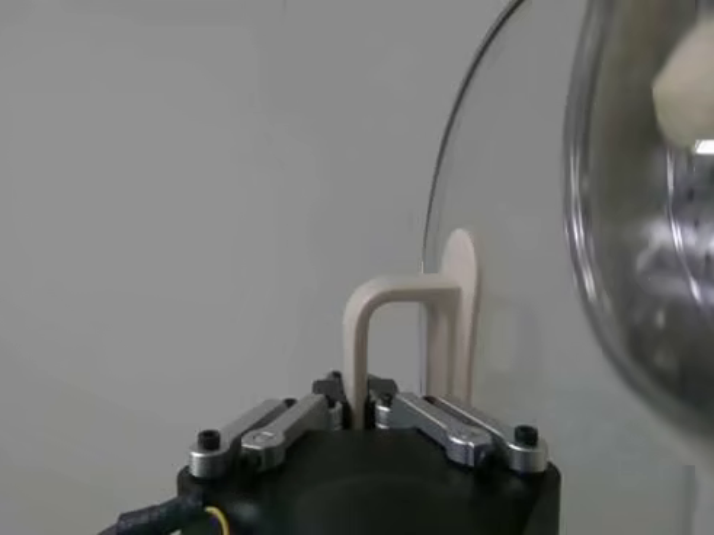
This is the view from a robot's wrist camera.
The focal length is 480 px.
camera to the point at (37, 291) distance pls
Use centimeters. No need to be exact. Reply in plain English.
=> In this image, the depth of the point at (37, 291) is roughly 57 cm.
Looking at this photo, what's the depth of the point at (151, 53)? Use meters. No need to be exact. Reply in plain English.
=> Along the camera's viewing axis, the point at (151, 53) is 0.51 m out.
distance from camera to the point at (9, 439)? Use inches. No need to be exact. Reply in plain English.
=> From where the picture was taken, the point at (9, 439) is about 24 in away.
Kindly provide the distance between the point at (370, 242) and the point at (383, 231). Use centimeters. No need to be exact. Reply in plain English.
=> The direct distance between the point at (370, 242) and the point at (383, 231) works out to 2 cm.
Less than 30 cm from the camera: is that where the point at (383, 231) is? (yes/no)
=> no
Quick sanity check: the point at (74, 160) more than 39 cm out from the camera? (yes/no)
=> yes
